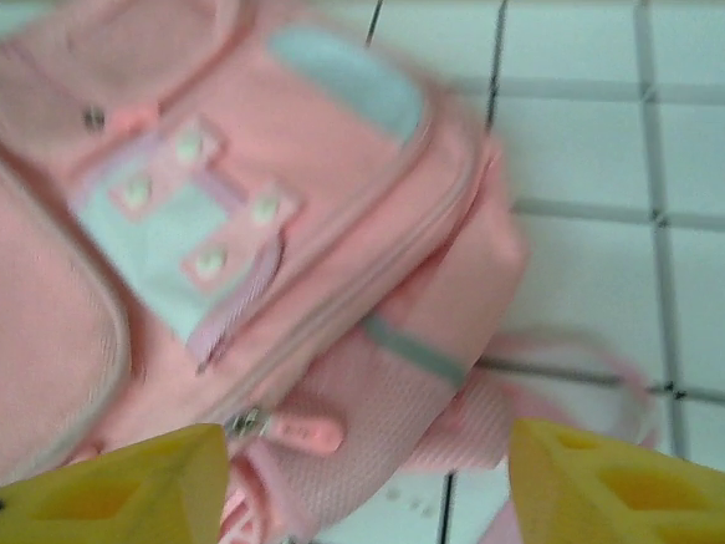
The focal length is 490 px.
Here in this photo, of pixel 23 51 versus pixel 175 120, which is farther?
pixel 23 51

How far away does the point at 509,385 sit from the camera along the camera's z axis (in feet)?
0.81

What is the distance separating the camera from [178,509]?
0.237 ft

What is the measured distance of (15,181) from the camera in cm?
24.2

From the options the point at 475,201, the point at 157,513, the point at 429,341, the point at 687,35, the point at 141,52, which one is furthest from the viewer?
the point at 687,35

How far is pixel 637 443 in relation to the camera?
8.98 inches

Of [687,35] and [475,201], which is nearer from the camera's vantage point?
[475,201]

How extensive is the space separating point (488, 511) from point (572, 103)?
0.26 m

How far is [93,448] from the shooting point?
0.20m

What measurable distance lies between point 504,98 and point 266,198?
0.20m

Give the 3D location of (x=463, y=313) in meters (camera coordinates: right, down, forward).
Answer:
(0.043, 0.017, 0.210)

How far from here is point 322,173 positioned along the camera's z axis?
23.0 centimetres

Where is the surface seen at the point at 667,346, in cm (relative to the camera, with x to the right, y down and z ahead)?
(15.2, 3.7, 24.7)

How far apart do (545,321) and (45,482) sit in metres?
0.24

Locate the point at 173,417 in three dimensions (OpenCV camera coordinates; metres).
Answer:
(-0.077, 0.059, 0.199)

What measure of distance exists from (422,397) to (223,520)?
3.65 inches

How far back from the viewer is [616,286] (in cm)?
26.5

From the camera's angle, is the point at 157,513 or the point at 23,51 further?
the point at 23,51

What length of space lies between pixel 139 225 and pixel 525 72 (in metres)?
0.28

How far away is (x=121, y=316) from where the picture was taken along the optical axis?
20.5 centimetres

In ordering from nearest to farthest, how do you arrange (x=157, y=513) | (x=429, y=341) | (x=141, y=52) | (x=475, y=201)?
(x=157, y=513) < (x=429, y=341) < (x=475, y=201) < (x=141, y=52)

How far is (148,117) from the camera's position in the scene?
0.26 meters
